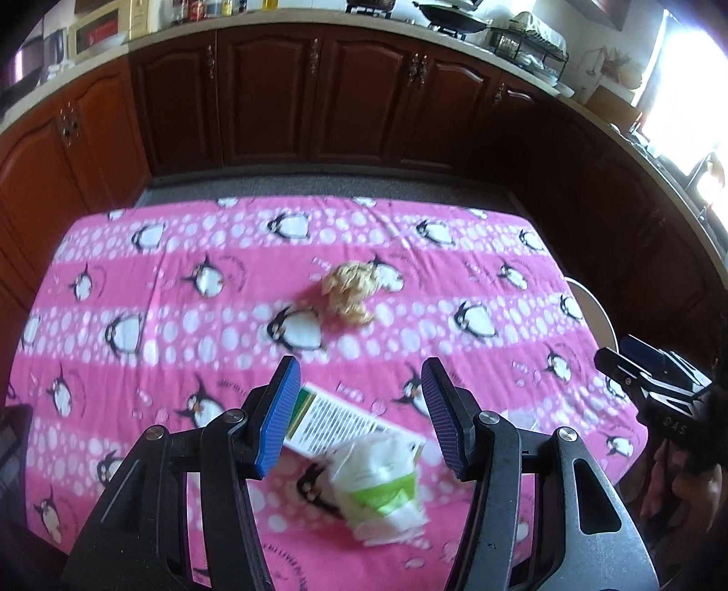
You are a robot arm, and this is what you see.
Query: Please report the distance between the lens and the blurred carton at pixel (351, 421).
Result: around 191 mm
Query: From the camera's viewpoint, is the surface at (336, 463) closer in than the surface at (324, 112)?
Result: yes
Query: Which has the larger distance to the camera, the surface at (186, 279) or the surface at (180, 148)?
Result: the surface at (180, 148)
